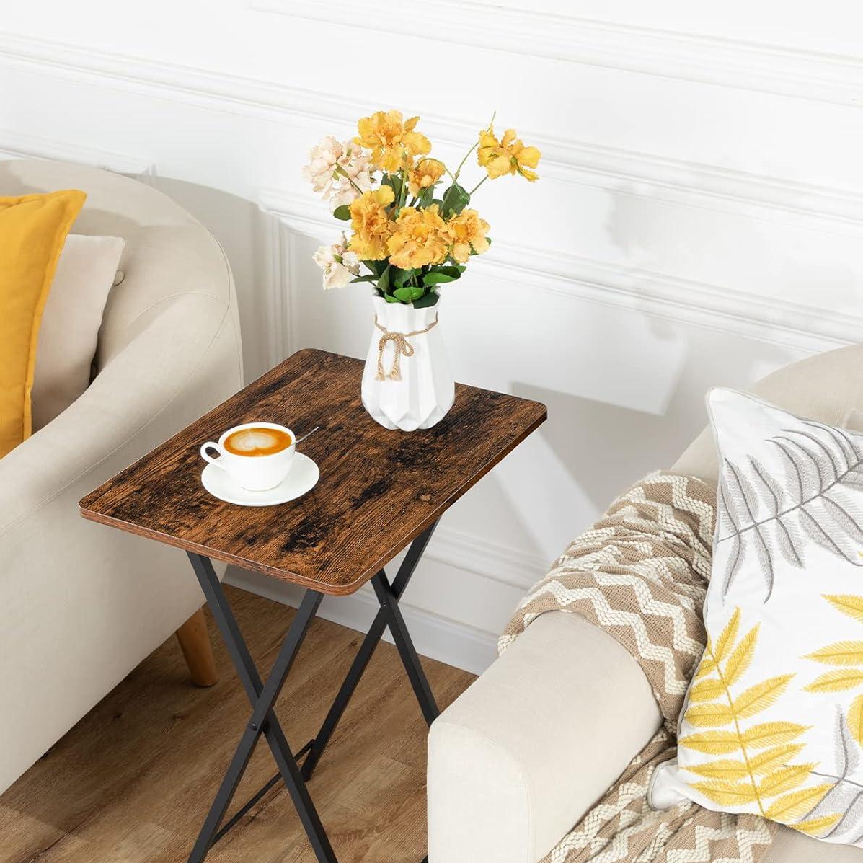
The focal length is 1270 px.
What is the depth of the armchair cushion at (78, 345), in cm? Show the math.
Opposite edges: (97, 236), (38, 430)
True size ≈ 30.4 cm
Size in the image = √((97 − 38)² + (430 − 236)²) = 203 px
Depth = focal length × true size / size in the image = 1270 × 30.4 / 203 = 190.2 cm
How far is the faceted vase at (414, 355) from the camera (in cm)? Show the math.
Opposite edges: (408, 305), (408, 432)
True size ≈ 16.8 cm
Size in the image = 432 − 305 = 127 px
Depth = focal length × true size / size in the image = 1270 × 16.8 / 127 = 168.0 cm
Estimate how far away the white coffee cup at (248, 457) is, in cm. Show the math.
Opposite edges: (199, 454), (294, 454)
True size ≈ 12.0 cm
Size in the image = 294 − 199 = 95 px
Depth = focal length × true size / size in the image = 1270 × 12.0 / 95 = 160.4 cm
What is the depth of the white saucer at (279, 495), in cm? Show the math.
Opposite edges: (203, 488), (319, 472)
True size ≈ 15.0 cm
Size in the image = √((319 − 203)² + (488 − 472)²) = 117 px
Depth = focal length × true size / size in the image = 1270 × 15.0 / 117 = 162.8 cm
